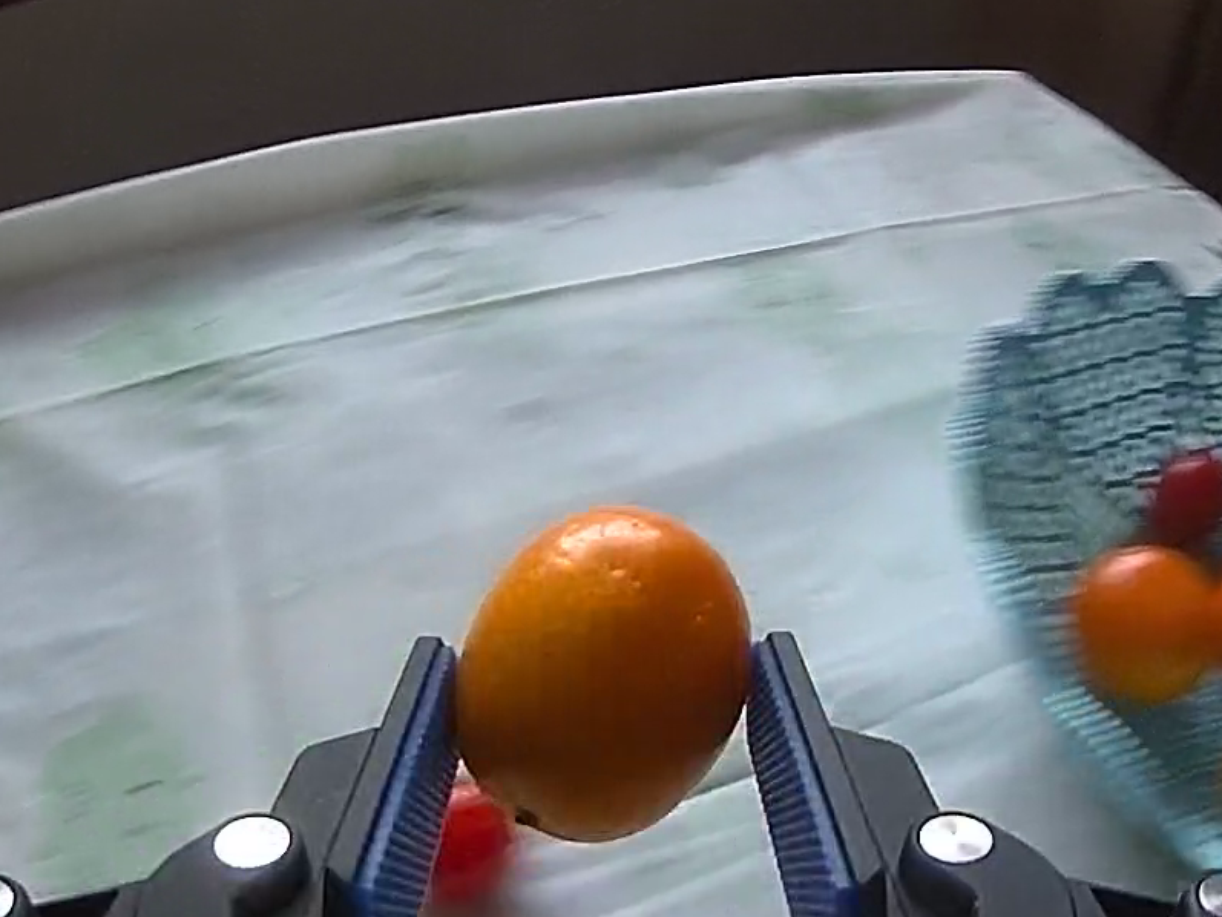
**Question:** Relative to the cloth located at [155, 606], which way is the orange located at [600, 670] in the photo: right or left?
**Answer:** right

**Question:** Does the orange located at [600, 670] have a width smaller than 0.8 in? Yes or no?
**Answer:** no

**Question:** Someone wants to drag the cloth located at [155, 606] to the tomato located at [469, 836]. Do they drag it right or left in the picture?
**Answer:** right

